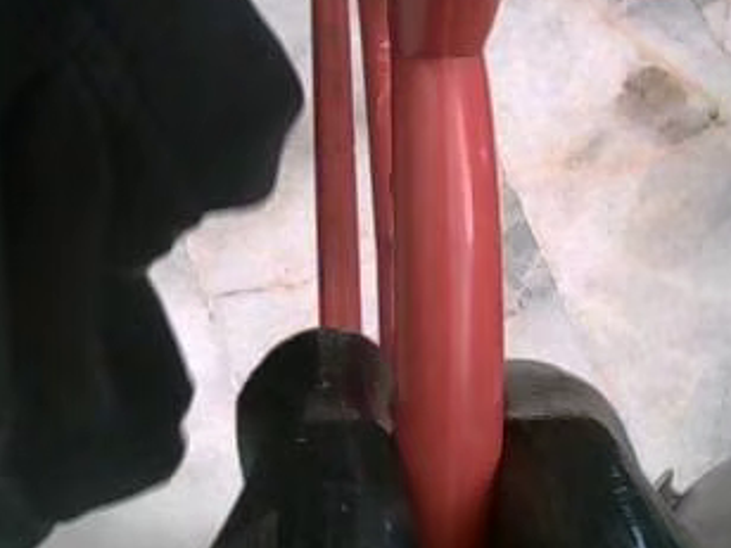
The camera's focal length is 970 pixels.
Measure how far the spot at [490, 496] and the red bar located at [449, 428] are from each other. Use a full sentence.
The segment joining the spot at [490, 496] and the red bar located at [449, 428] has a length of 6 mm.
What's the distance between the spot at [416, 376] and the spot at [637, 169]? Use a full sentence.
Going straight from the spot at [416, 376] to the spot at [637, 169] covers 943 mm.
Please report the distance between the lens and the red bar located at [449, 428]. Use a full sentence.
The scene depth at the red bar located at [449, 428] is 73 mm.
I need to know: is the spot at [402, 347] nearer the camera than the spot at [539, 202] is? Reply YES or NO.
YES
